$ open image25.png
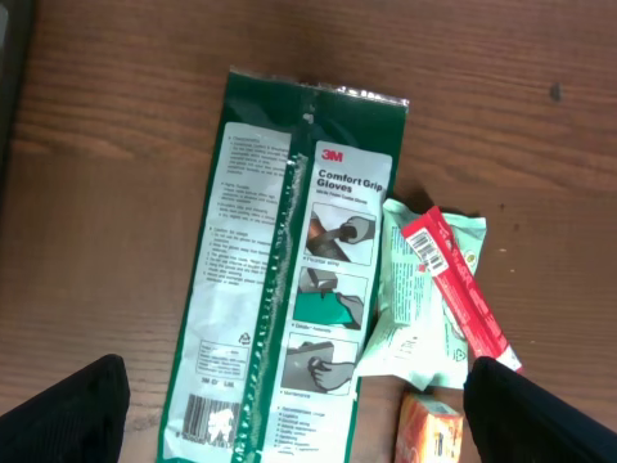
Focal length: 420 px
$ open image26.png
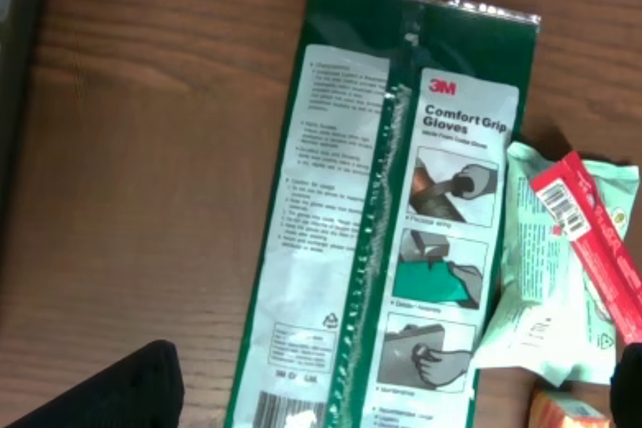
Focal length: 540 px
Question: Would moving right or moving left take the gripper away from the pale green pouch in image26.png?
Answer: left

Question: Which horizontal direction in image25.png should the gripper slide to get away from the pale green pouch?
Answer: left

